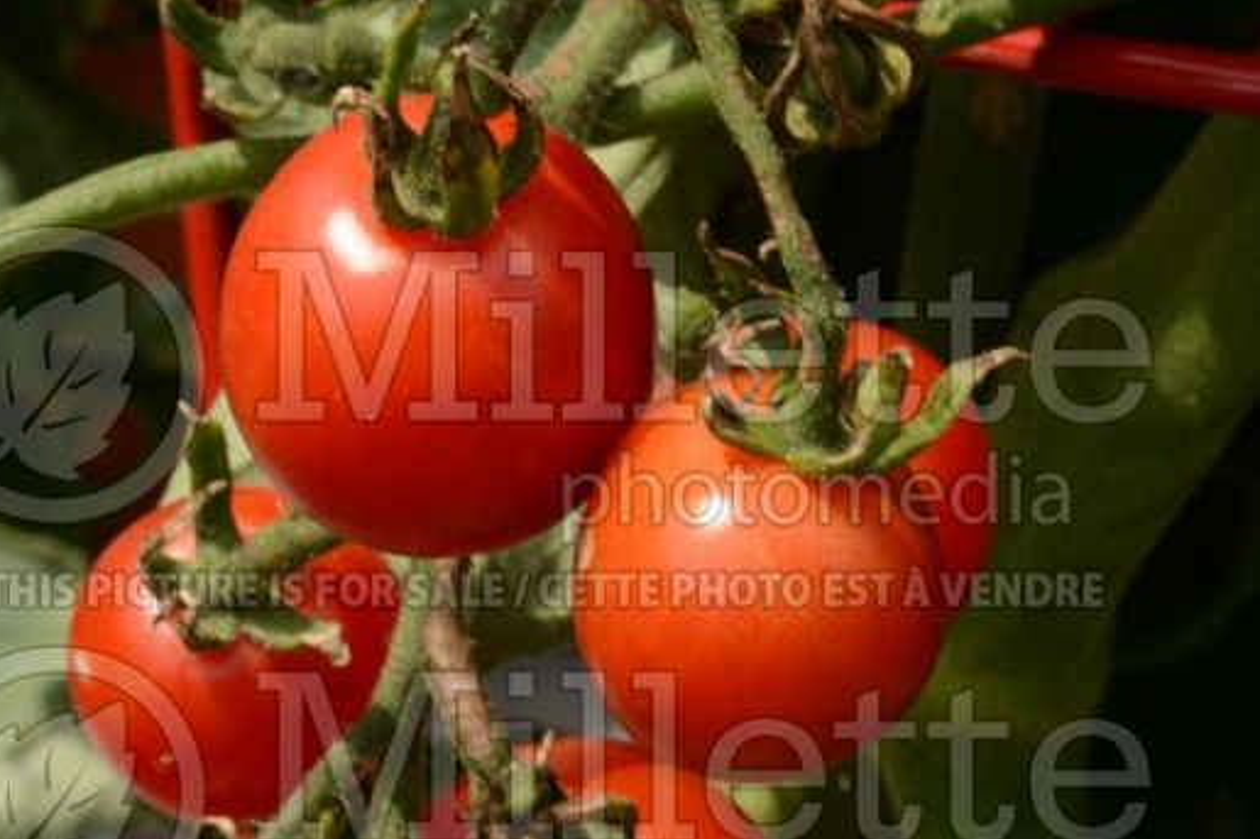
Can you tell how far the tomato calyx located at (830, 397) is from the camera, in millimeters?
310
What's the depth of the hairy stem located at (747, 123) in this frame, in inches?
11.9
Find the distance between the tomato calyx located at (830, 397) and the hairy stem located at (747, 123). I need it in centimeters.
2.1
